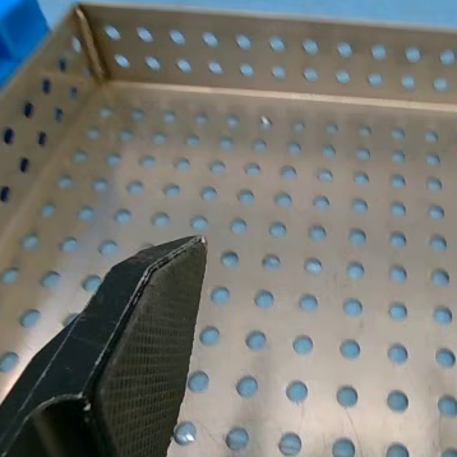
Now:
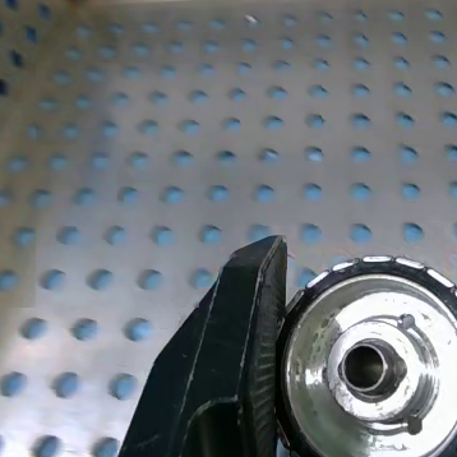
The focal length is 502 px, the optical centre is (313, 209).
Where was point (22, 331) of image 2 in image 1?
hidden
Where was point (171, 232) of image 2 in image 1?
hidden
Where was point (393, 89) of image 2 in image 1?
[389, 207]
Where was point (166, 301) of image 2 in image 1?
hidden
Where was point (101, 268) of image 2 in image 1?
hidden
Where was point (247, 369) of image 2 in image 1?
on the gripper
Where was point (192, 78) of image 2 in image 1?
[204, 172]
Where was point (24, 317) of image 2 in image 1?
hidden
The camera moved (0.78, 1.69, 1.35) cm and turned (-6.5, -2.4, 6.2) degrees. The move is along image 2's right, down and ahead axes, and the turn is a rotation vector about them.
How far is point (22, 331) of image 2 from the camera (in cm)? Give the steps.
Match in image 1: hidden, so can't triangulate
Depth: about 14.2 cm
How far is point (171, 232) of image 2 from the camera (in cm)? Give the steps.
Match in image 1: hidden, so can't triangulate
Depth: about 15.7 cm
